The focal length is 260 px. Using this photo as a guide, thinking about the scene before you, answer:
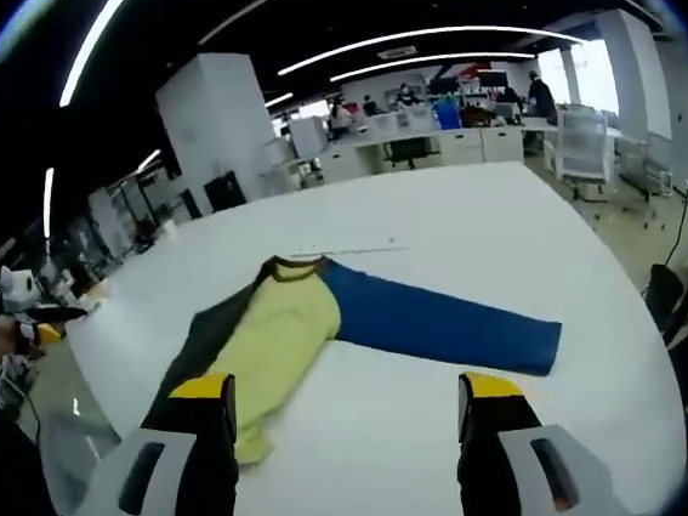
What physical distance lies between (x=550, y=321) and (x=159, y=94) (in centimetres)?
428.7

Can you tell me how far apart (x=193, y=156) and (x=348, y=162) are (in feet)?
6.89

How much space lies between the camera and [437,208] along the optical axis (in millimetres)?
643

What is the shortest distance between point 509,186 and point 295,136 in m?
2.28

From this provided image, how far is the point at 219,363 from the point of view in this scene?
0.37 m

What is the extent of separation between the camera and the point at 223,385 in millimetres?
89

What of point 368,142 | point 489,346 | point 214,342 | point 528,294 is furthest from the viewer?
point 368,142

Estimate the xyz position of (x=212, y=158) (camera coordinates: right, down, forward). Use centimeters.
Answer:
(-162.8, -124.7, 273.4)

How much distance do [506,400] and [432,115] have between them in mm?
2516

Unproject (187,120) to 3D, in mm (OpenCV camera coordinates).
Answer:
(-2004, -1772, 2502)

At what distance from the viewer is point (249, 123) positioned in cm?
285.2

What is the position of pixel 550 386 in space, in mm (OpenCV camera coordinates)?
(230, 142, 189)

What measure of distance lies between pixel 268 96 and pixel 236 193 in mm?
4658

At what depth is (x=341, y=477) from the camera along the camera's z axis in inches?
7.40

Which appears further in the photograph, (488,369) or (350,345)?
(350,345)

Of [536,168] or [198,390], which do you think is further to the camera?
[536,168]

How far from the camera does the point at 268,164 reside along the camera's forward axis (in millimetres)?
2722

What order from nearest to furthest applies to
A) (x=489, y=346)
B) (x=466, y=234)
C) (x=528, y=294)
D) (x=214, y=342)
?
(x=489, y=346) → (x=528, y=294) → (x=214, y=342) → (x=466, y=234)

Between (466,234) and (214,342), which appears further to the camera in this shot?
(466,234)

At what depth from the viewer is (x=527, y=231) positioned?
439mm

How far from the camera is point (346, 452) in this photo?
21.4cm

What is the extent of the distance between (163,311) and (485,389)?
77.7 centimetres

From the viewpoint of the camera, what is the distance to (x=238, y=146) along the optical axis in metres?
2.70
